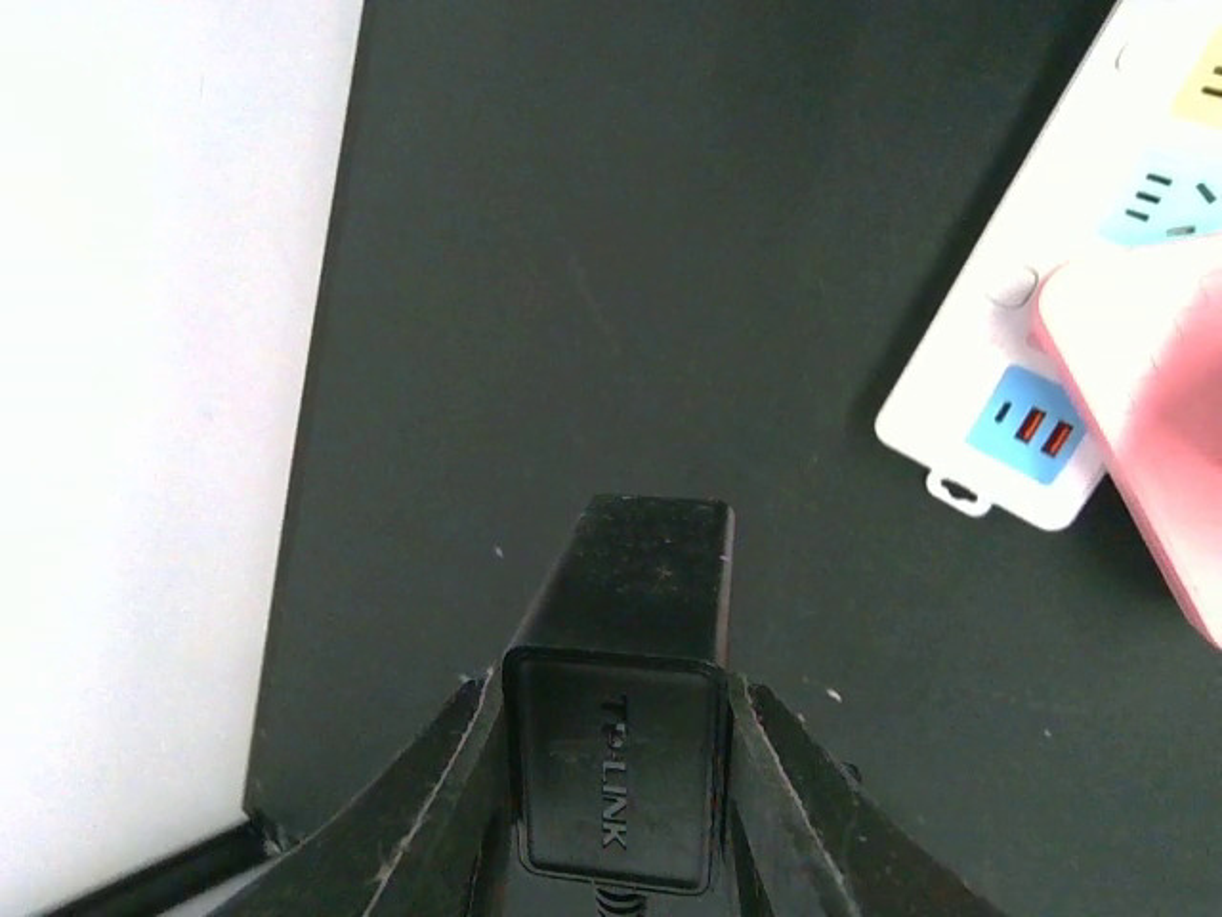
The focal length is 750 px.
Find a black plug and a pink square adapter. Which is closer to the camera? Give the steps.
Black plug: at (617, 711), depth: about 9.1 cm
Pink square adapter: at (1127, 319), depth: about 22.8 cm
Compare the depths: 9.1 < 22.8
Closer to the camera: black plug
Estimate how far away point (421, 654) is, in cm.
48.0
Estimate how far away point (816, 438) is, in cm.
34.2
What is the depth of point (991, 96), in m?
0.30
